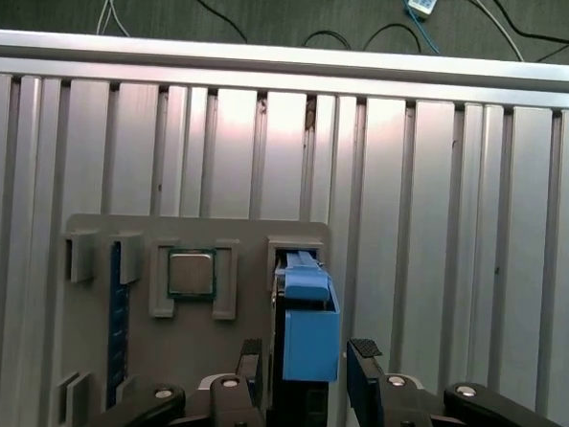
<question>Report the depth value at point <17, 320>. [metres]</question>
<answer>0.303</answer>
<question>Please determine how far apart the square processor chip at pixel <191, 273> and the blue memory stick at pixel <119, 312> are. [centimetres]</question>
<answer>5.9</answer>
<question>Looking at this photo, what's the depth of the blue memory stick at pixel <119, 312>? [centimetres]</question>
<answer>27.8</answer>
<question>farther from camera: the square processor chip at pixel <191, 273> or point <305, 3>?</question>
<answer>point <305, 3></answer>
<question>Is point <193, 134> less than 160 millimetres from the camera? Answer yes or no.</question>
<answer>No</answer>
